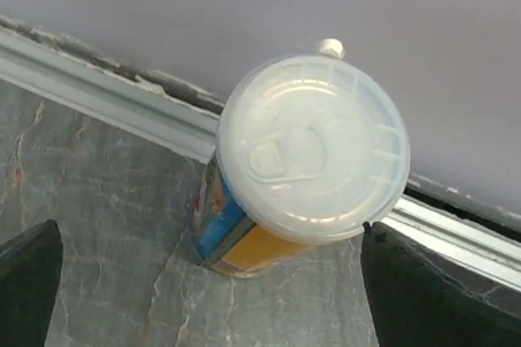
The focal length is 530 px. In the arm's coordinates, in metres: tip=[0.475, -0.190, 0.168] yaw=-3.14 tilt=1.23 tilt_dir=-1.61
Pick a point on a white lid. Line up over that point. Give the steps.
White lid: at (313, 138)
Going straight down, the gripper lands at: (180, 302)
Error right in the picture ≈ 0.036 m
Error up in the picture ≈ 0.038 m
Picture right, in the arm's axes = (cos(yaw), sin(yaw)) = (cos(-3.14), sin(-3.14)) = (-1.000, -0.002)
Picture up, in the arm's axes = (-sin(yaw), cos(yaw)) = (0.002, -1.000)
Move = error right · picture right + error up · picture up = 0.036 · (-1.000, -0.002) + 0.038 · (0.002, -1.000) = (-0.036, -0.038) m
Goal = tip + move = (0.475, -0.190) + (-0.036, -0.038) = (0.439, -0.228) m
Distance to move = √((-0.036)² + (-0.038)²) = 0.052 m
Already lined up (within 0.02 m)? 0.052 ≥ 0.02, so no
